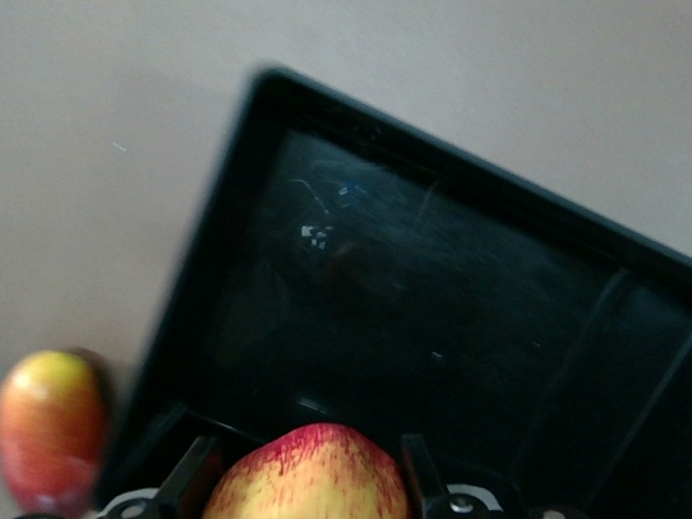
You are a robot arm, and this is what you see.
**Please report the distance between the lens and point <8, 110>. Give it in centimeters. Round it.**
I'd estimate 32 cm.

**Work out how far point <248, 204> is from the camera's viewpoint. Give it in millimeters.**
The camera is 312 mm from point <248, 204>.

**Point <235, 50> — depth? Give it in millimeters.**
Around 305 mm.

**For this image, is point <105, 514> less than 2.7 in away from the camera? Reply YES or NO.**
NO

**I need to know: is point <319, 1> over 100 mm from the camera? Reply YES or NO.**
YES

